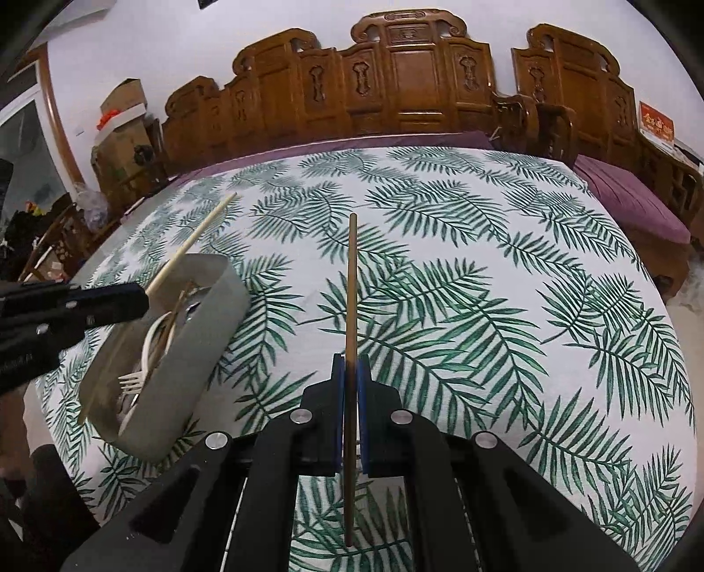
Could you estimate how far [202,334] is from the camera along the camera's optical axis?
0.20 metres

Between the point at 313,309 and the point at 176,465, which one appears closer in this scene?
the point at 176,465

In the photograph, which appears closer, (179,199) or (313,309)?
(313,309)

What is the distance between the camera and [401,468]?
6.6 cm

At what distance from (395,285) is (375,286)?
0.02 metres

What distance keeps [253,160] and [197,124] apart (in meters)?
0.69

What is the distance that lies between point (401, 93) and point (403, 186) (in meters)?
0.91

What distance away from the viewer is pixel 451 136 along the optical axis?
92.1 centimetres

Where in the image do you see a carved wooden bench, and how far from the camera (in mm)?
[396,88], 923 mm

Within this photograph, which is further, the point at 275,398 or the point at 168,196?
the point at 168,196

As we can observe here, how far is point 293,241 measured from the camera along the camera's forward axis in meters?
0.34

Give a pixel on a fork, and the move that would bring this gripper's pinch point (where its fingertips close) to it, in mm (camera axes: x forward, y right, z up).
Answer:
[132,381], offset (68, -220, -48)

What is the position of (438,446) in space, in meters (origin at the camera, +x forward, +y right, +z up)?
(0.065, 0.025, -0.042)

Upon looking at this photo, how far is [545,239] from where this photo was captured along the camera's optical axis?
258mm

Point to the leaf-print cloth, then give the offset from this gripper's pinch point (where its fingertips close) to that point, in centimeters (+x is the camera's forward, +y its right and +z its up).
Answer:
(484,264), offset (11.9, 13.4, 6.9)

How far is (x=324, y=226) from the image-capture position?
34.7 cm

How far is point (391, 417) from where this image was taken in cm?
7.9

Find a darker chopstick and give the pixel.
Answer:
[352,286]

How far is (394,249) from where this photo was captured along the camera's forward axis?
11.37 inches

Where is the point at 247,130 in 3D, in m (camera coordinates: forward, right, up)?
(1.230, -0.572, 0.927)

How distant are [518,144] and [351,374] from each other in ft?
2.56
